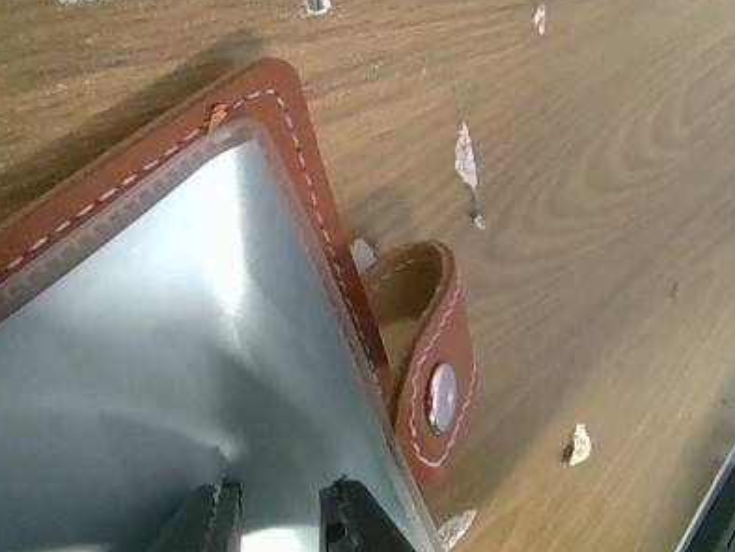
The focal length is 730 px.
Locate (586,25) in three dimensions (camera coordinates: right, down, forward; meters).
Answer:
(0.048, -0.055, 0.167)

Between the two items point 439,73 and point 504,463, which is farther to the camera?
point 504,463

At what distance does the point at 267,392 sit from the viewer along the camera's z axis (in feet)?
0.309

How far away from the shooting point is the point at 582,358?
0.202 m

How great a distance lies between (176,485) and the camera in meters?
0.086

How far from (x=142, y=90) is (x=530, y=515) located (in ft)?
0.512

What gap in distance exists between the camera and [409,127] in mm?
121

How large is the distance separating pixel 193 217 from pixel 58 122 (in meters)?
0.018

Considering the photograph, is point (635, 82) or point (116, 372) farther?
point (635, 82)

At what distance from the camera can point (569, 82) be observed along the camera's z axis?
0.165 meters

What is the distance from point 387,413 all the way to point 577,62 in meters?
0.098

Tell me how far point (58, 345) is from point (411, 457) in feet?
0.152

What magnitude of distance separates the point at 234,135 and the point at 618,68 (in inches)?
5.18

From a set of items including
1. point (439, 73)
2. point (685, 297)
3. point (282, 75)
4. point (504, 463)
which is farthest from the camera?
point (685, 297)

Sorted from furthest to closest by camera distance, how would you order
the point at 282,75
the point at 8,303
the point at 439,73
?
the point at 439,73 → the point at 282,75 → the point at 8,303

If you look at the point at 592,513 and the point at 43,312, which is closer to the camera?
the point at 43,312

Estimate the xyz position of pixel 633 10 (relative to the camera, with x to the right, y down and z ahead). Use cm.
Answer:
(6.4, -6.5, 18.7)

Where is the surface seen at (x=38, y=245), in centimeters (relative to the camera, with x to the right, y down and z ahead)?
(-3.2, -0.3, 6.9)

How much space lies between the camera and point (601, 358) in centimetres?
21.4

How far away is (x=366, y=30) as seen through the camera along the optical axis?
10.8 cm

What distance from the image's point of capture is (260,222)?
89 mm

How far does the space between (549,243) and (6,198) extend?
0.422ft

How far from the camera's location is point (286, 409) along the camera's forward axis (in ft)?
0.318
